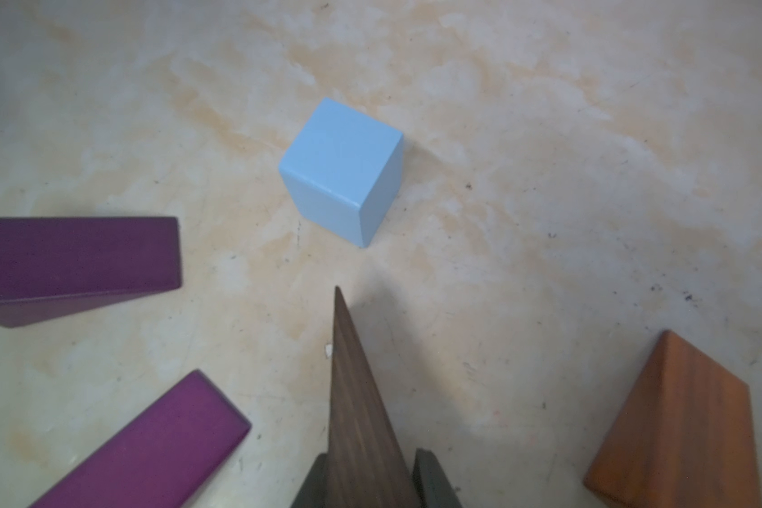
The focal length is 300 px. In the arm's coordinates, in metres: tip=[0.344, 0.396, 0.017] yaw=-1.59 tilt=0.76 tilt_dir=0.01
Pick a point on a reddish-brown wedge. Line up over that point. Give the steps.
Reddish-brown wedge: pixel (681, 439)
Spot straight below the gripper: (379, 459)
Offset right in the image: about 0.086 m
Offset up in the image: about 0.009 m
Image right, in the arm's axes = (cos(yaw), sin(yaw)) = (cos(-1.59), sin(-1.59)) = (-0.019, -1.000)
Image up, in the arm's axes = (-sin(yaw), cos(yaw)) = (1.000, -0.019)
Move = offset right * image right + offset up * image up = 0.086 * (-0.019, -1.000) + 0.009 * (1.000, -0.019) = (0.007, -0.086) m
Goal = tip + move = (0.344, 0.396) + (0.007, -0.086) = (0.351, 0.310) m
Length of the move = sqrt(0.007^2 + (-0.086)^2) = 0.086 m
Lined up before moving (within 0.02 m)? 0.086 >= 0.02, so no
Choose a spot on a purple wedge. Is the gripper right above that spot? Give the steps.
Purple wedge: pixel (69, 267)
Spot straight below the gripper: (379, 459)
Offset right in the image: about -0.101 m
Offset up in the image: about 0.055 m
Image right, in the arm's axes = (cos(yaw), sin(yaw)) = (cos(-1.59), sin(-1.59)) = (-0.019, -1.000)
Image up, in the arm's axes = (-sin(yaw), cos(yaw)) = (1.000, -0.019)
Move = offset right * image right + offset up * image up = -0.101 * (-0.019, -1.000) + 0.055 * (1.000, -0.019) = (0.057, 0.100) m
Goal = tip + move = (0.344, 0.396) + (0.057, 0.100) = (0.401, 0.496) m
Length of the move = sqrt(0.057^2 + 0.100^2) = 0.115 m
Lined up (within 0.02 m)? 0.115 >= 0.02, so no
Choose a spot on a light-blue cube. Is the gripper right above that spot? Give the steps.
Light-blue cube: pixel (342, 170)
Spot straight below the gripper: (379, 459)
Offset right in the image: about -0.011 m
Offset up in the image: about 0.080 m
Image right, in the arm's axes = (cos(yaw), sin(yaw)) = (cos(-1.59), sin(-1.59)) = (-0.019, -1.000)
Image up, in the arm's axes = (-sin(yaw), cos(yaw)) = (1.000, -0.019)
Move = offset right * image right + offset up * image up = -0.011 * (-0.019, -1.000) + 0.080 * (1.000, -0.019) = (0.080, 0.009) m
Goal = tip + move = (0.344, 0.396) + (0.080, 0.009) = (0.424, 0.405) m
Length of the move = sqrt(0.080^2 + 0.009^2) = 0.081 m
Lined up (within 0.02 m)? 0.081 >= 0.02, so no
